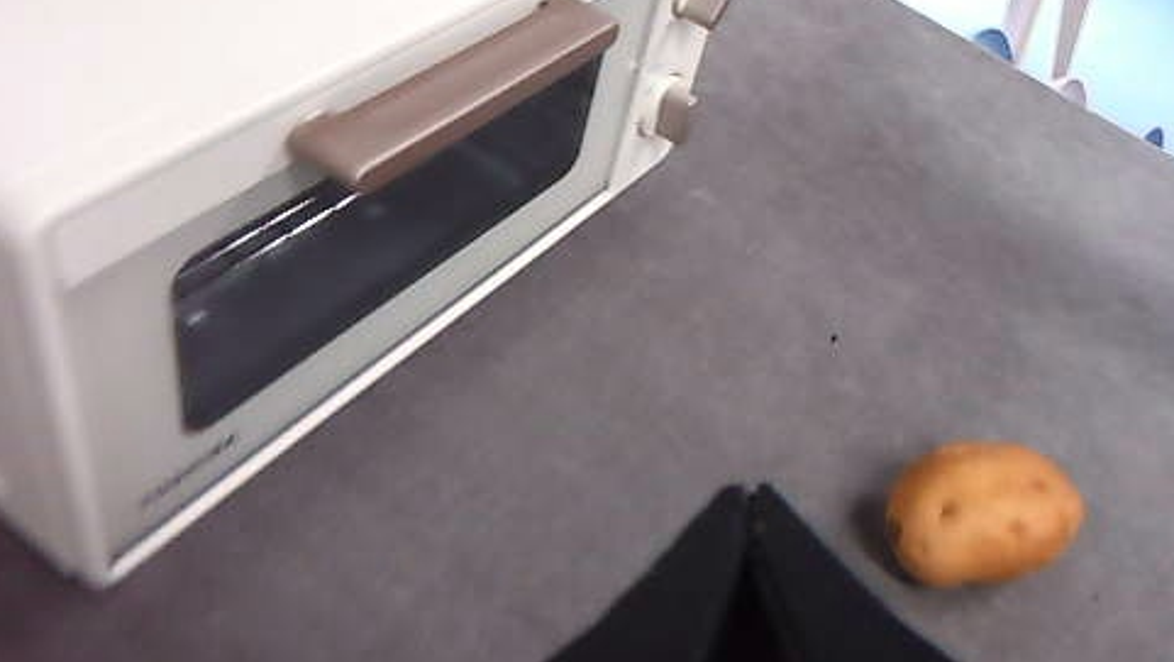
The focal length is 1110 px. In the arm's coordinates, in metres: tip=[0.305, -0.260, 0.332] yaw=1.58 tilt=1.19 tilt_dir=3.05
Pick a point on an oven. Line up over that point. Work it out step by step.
Oven: pixel (316, 128)
Spot straight below the gripper: below the picture
Offset right in the picture ≈ -0.105 m
Offset up in the picture ≈ 0.209 m
Picture right, in the arm's axes = (cos(yaw), sin(yaw)) = (cos(1.58), sin(1.58)) = (-0.009, 1.000)
Picture up, in the arm's axes = (-sin(yaw), cos(yaw)) = (-1.000, -0.009)
Move = offset right × picture right + offset up × picture up = -0.105 × (-0.009, 1.000) + 0.209 × (-1.000, -0.009) = (-0.208, -0.107) m
New position = tip + move = (0.305, -0.260) + (-0.208, -0.107) = (0.097, -0.367) m
Length of the move = √((-0.208)² + (-0.107)²) = 0.234 m
Already lined up (within 0.02 m)? 0.234 ≥ 0.02, so no
